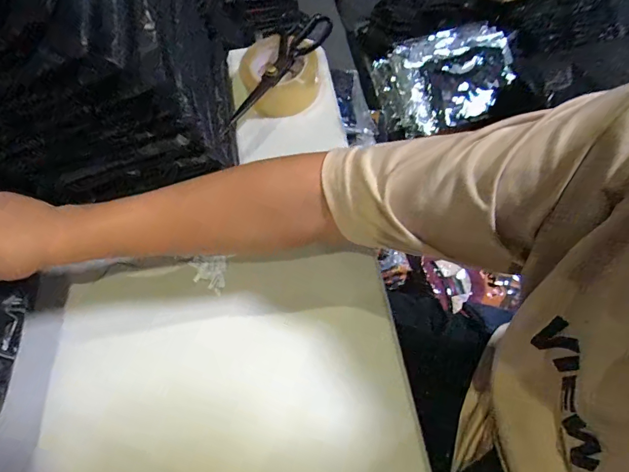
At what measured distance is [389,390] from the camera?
417 mm

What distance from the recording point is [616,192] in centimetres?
22.5

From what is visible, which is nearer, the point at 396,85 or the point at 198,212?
the point at 198,212

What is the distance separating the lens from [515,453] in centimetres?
37.1

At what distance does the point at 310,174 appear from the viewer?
342mm

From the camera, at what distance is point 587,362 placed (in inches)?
10.71

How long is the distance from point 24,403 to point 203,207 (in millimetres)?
303

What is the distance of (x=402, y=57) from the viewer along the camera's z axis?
1014 mm

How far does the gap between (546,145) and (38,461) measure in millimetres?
541

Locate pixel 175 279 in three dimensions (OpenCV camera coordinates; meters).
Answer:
(-0.168, 0.053, 0.483)

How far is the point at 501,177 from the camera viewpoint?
0.26m

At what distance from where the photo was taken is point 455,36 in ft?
3.25

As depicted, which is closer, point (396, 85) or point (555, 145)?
point (555, 145)

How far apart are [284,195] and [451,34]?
888 mm

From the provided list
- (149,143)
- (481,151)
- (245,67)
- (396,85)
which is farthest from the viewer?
(396,85)

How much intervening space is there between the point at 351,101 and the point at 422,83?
0.20m

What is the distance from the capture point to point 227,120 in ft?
1.78

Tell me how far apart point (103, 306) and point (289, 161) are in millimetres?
296

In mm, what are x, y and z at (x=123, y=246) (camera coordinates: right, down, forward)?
(-169, 10, 352)

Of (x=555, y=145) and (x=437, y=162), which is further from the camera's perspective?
(x=437, y=162)

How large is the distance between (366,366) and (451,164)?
245mm

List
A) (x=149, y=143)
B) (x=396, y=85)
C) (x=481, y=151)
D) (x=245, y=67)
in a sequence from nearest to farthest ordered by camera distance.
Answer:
(x=481, y=151) → (x=149, y=143) → (x=245, y=67) → (x=396, y=85)

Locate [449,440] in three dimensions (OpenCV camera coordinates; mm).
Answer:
(184, 279, 540)
